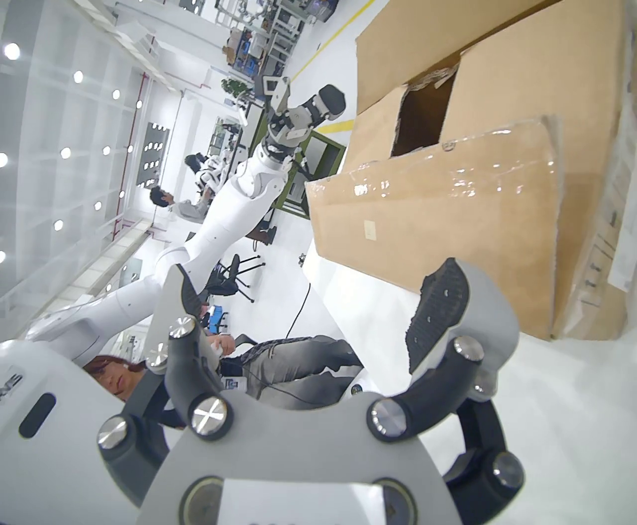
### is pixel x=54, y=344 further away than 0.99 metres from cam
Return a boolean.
false

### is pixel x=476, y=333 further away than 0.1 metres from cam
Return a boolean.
false

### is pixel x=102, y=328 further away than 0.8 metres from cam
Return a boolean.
false

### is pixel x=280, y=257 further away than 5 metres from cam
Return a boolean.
false

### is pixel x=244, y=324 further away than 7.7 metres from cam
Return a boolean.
false

